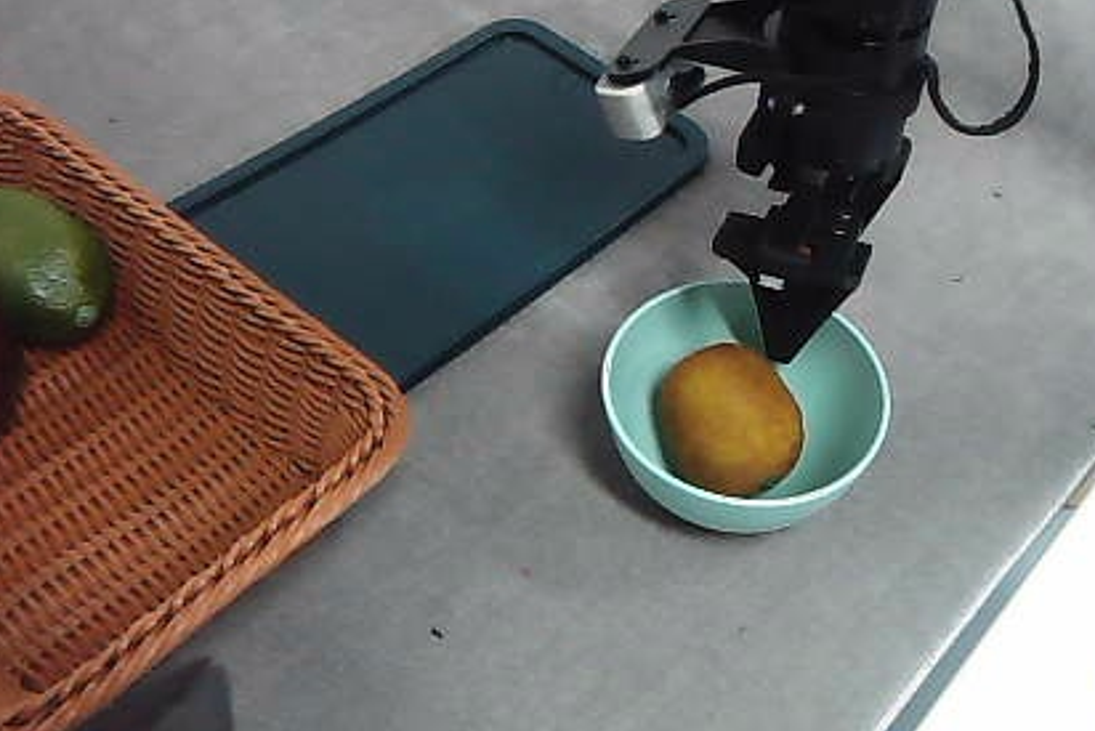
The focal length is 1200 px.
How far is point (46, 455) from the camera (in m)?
0.497
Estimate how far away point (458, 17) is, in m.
0.718
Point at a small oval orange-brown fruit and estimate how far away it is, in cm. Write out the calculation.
Location: (729, 418)
Edge pixels: (657, 419), (803, 419)
Size in pixels = 803 - 657 = 146 px
Physical size ~ 6.3 cm
Depth = focal length * physical size / size in pixels = 1200 * 6.3 / 146 = 51.8 cm
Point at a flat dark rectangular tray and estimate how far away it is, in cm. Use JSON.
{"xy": [450, 182], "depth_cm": 62.8}
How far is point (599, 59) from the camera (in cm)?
70.7
